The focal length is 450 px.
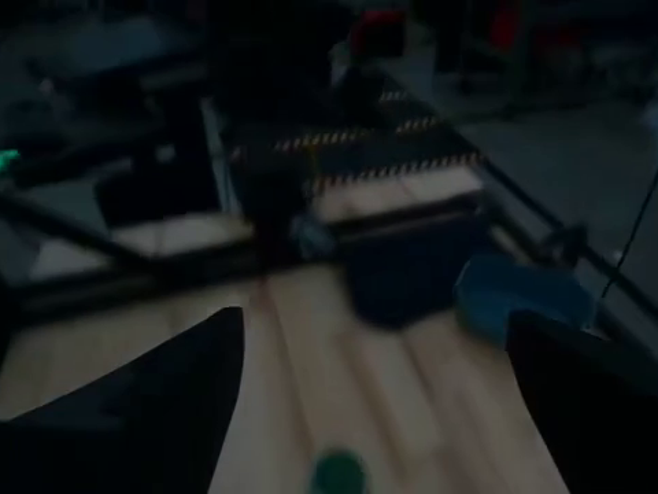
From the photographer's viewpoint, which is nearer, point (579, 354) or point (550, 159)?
point (579, 354)

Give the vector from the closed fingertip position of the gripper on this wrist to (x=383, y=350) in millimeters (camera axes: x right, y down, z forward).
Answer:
(53, 108, 438)

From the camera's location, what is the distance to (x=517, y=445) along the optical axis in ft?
1.469

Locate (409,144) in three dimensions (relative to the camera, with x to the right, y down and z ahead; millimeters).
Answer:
(470, -596, 2602)

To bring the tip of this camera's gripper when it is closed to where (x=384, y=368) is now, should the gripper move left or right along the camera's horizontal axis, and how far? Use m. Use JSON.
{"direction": "right", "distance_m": 0.052}

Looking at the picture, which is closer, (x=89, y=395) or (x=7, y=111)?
(x=89, y=395)

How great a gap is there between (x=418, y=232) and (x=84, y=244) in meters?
0.464

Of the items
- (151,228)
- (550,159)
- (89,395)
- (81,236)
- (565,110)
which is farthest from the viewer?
(565,110)

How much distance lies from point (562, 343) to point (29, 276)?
754 millimetres

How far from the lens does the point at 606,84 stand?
10.488 ft

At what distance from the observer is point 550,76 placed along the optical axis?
3206 mm

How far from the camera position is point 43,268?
680 mm

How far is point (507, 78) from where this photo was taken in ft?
9.900

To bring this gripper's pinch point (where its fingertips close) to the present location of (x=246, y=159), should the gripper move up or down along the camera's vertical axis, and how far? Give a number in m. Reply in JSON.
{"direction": "up", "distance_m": 0.130}

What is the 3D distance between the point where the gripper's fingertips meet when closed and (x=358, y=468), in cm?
26.7

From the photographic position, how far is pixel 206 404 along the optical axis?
0.272ft

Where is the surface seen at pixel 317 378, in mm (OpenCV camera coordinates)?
(-13, 153, 521)

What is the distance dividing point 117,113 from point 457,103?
2573 millimetres

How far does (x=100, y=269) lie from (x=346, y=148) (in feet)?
6.762

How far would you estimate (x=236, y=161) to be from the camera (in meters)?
0.572

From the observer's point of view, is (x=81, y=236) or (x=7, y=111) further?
(x=7, y=111)

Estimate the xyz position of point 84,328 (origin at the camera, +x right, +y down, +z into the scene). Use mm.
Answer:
(-323, 108, 597)

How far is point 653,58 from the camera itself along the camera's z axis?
3127mm

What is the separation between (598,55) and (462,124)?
120.2 centimetres

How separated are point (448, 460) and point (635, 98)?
3.633 meters

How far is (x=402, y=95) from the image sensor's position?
3.200m

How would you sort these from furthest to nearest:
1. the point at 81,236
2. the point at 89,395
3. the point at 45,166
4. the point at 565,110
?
the point at 565,110
the point at 45,166
the point at 81,236
the point at 89,395
